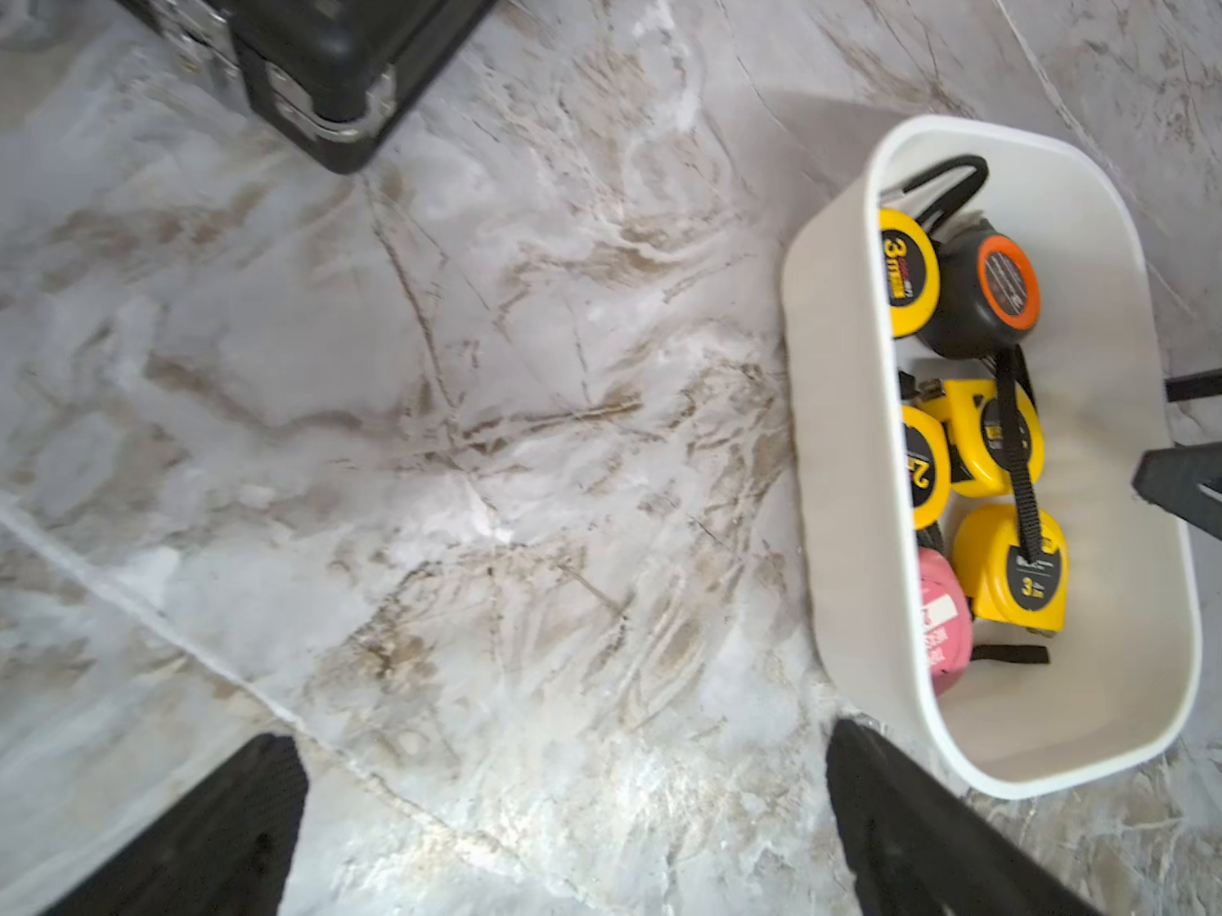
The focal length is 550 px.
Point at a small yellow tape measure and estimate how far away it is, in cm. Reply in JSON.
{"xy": [904, 243], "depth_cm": 24.1}
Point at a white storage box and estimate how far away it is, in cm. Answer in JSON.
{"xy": [1035, 729], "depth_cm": 23.5}
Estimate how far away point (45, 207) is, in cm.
18.1
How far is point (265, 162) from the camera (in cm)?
20.3
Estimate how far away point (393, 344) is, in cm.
21.0
